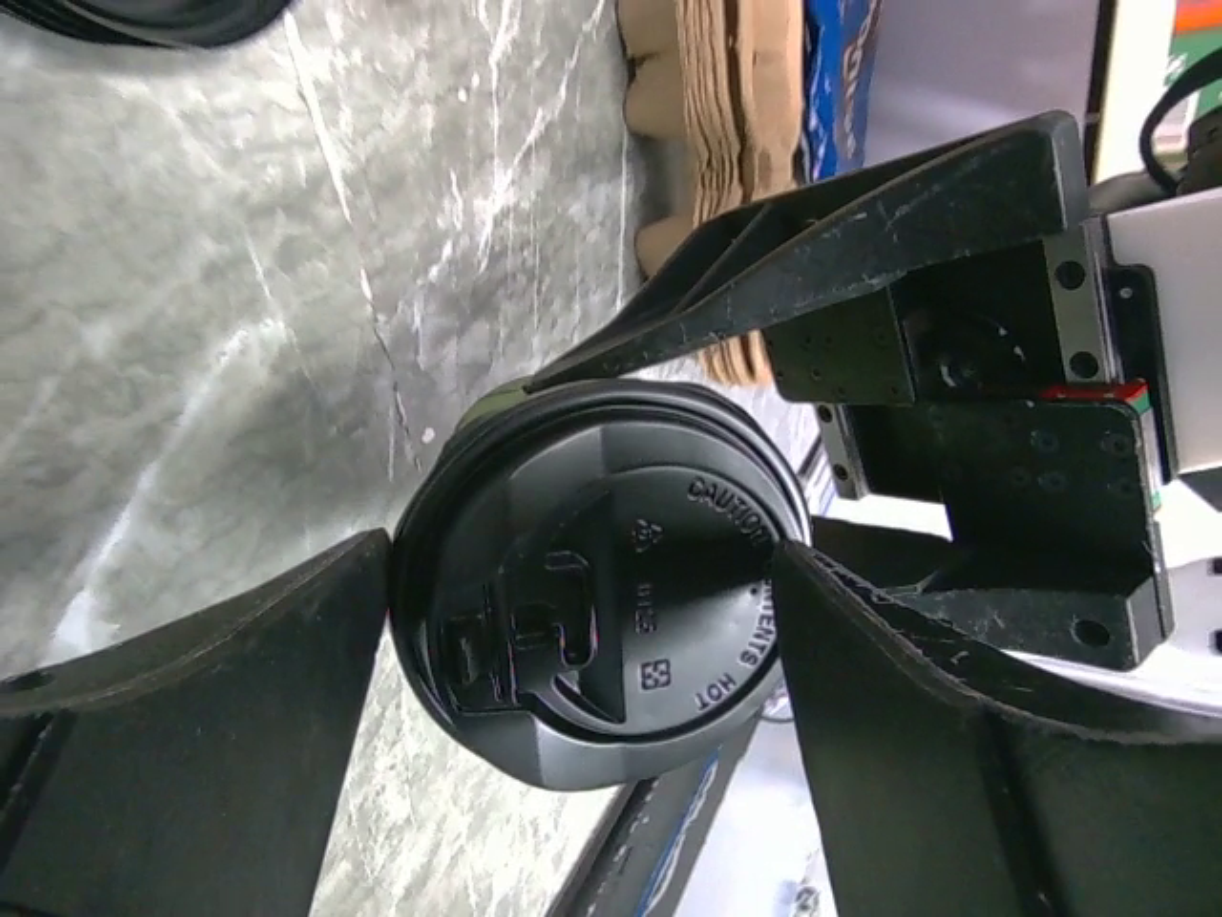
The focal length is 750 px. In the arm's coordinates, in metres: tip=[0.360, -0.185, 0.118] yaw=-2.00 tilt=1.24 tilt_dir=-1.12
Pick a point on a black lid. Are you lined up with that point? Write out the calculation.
Black lid: at (587, 539)
Spot straight below the gripper: (578, 552)
Error right in the image ≈ -0.007 m
Error up in the image ≈ 0.004 m
Image right, in the arm's axes = (cos(yaw), sin(yaw)) = (cos(-2.00), sin(-2.00)) = (-0.416, -0.909)
Image up, in the arm's axes = (-sin(yaw), cos(yaw)) = (0.909, -0.416)
Move = error right · image right + error up · image up = -0.007 · (-0.416, -0.909) + 0.004 · (0.909, -0.416) = (0.007, 0.005) m
Goal = tip + move = (0.360, -0.185) + (0.007, 0.005) = (0.367, -0.180) m
Distance to move = √(0.007² + 0.005²) = 0.009 m
Lined up (within 0.02 m)? 0.009 < 0.02, so yes
